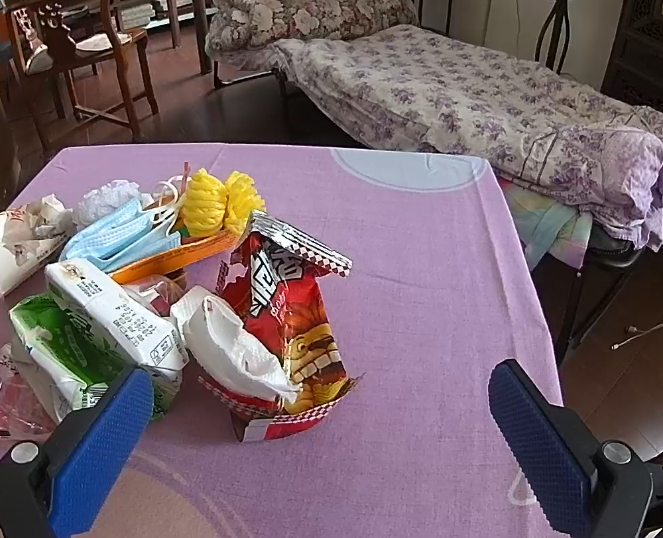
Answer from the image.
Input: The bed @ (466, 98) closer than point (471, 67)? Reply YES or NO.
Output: YES
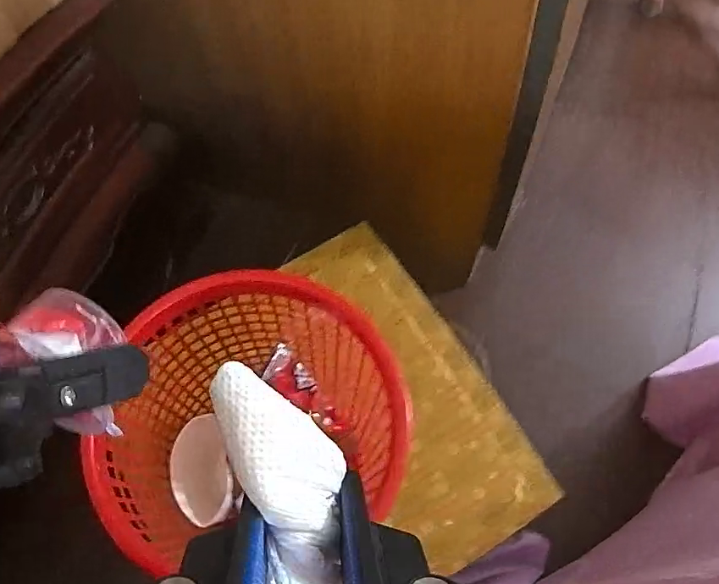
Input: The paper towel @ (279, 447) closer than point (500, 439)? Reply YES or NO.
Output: YES
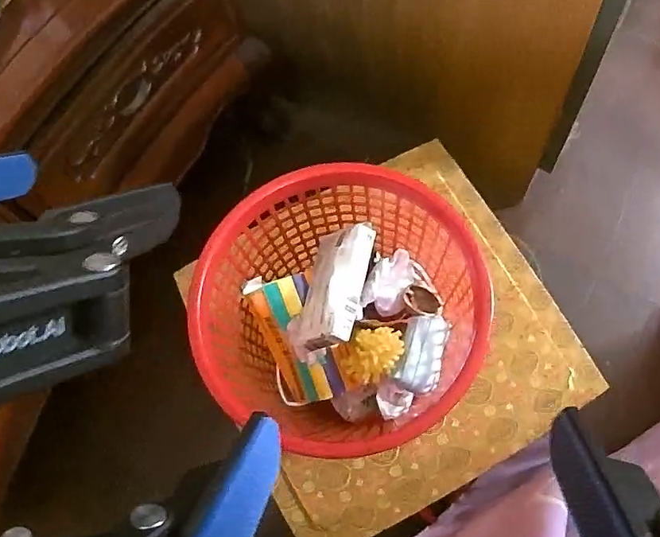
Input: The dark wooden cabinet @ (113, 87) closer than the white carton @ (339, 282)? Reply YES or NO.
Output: NO
